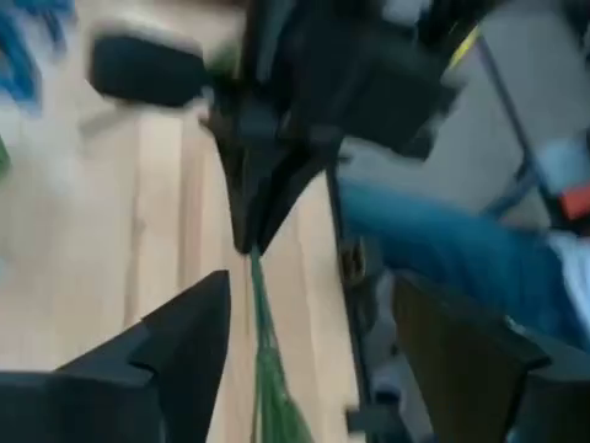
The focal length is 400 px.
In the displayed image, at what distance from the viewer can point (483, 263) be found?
2.475 feet

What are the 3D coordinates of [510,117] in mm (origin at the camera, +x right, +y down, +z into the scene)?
(1201, -580, 2277)

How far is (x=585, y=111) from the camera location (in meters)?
2.60

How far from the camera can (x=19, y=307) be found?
331 mm

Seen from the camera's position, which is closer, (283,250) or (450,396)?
(450,396)

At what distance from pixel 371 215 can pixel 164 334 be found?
63.1 centimetres

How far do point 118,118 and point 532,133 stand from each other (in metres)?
2.41

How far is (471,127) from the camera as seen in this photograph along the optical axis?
6.911ft

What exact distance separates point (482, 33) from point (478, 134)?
3.048 ft

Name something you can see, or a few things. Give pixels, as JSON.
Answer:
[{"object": "stem", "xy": [269, 358]}]

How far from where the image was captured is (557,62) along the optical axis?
9.110 ft

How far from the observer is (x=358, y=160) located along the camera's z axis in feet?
5.59

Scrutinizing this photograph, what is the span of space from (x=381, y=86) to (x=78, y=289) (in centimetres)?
32.6

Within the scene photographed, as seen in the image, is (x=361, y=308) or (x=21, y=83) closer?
(x=21, y=83)

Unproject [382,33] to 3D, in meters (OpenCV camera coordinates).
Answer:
(0.033, -0.072, 0.154)

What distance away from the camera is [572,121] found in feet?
8.15

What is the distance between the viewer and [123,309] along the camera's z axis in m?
0.36
